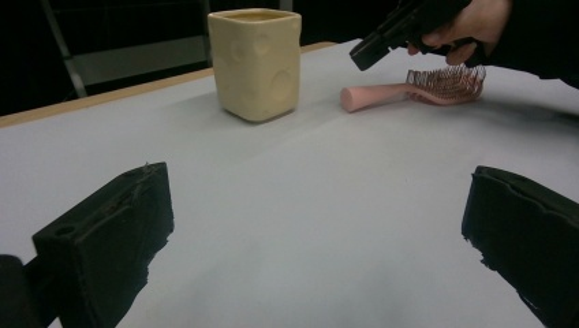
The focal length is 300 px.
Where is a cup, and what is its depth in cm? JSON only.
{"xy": [254, 34], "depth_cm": 28.5}
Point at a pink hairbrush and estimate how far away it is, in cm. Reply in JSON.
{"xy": [445, 86], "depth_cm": 40.6}
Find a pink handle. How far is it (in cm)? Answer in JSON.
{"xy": [358, 97], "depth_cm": 36.4}
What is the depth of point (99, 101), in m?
0.446
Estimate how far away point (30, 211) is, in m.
0.223
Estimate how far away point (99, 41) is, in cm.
147.5
